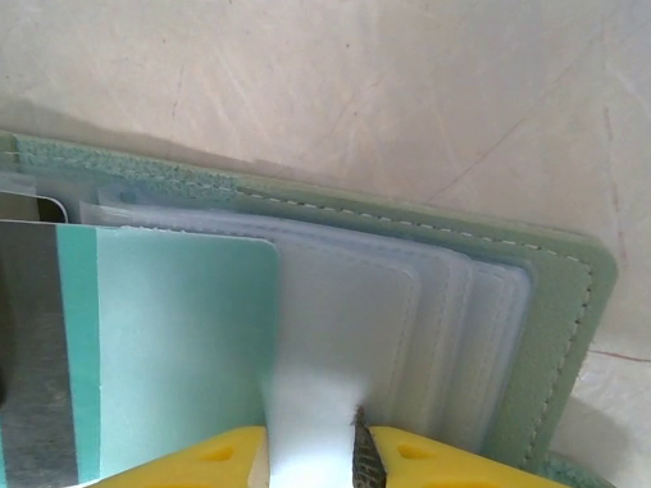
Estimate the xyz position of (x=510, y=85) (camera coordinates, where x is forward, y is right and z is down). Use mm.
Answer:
(69, 25, -21)

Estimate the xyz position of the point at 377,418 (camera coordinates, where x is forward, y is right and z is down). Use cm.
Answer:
(8.6, 0.9, 3.0)

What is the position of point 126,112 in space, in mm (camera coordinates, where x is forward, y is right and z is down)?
(85, -34, -22)

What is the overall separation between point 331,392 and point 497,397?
0.03 metres

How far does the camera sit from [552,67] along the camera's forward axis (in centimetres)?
6.7

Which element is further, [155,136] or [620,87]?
[155,136]

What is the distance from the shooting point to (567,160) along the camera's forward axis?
0.07 m

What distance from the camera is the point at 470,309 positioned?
82 millimetres

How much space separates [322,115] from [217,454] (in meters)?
0.06

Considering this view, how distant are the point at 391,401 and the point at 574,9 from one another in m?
0.06

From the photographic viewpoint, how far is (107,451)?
90mm

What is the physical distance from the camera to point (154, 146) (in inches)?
3.40

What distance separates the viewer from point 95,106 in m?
0.09

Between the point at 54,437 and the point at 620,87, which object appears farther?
the point at 54,437

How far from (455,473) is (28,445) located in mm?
76

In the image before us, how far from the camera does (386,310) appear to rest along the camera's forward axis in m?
0.08

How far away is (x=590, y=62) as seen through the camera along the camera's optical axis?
65 millimetres

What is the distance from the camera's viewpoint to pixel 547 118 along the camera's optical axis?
0.07 meters

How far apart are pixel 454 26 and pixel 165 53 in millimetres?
44

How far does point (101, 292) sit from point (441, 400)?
0.06 m
